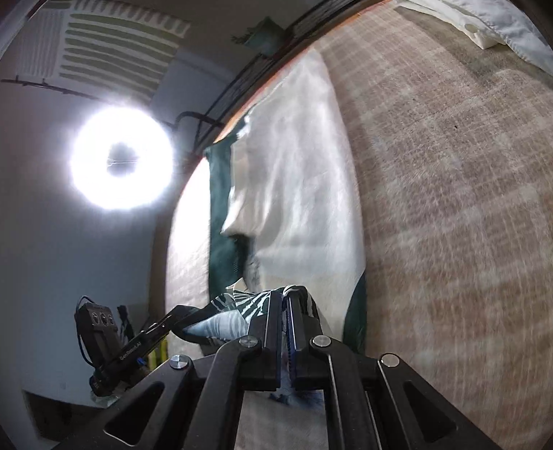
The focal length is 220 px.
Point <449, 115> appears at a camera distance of 11.1 cm.
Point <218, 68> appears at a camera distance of 113.0 cm.
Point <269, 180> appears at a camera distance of 26.4 cm.
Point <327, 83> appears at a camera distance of 22.0 cm.
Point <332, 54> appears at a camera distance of 22.7 cm.
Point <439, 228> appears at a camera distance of 11.0 cm.
